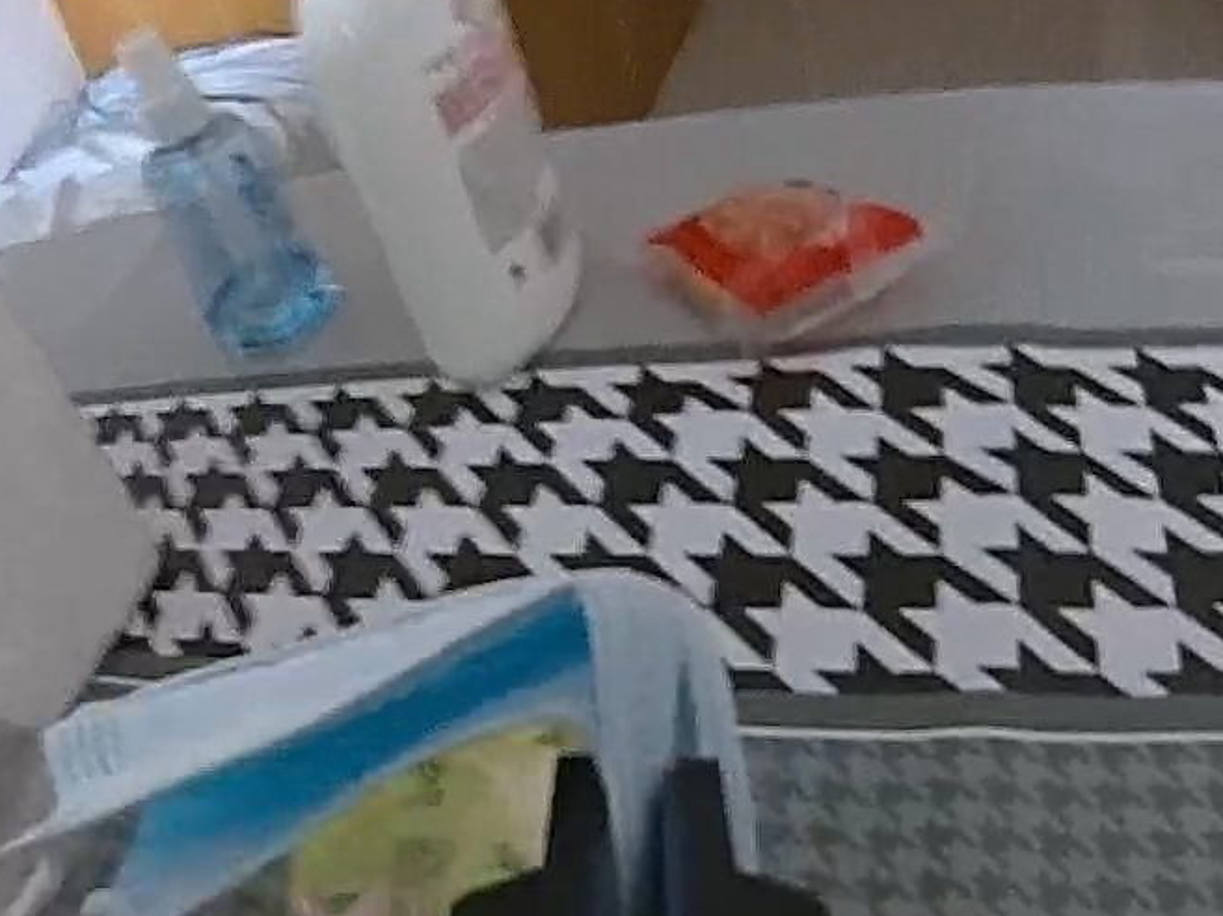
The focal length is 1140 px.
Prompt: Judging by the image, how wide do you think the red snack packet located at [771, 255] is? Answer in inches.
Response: 2.6 inches

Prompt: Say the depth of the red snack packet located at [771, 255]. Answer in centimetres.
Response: 32.5 centimetres

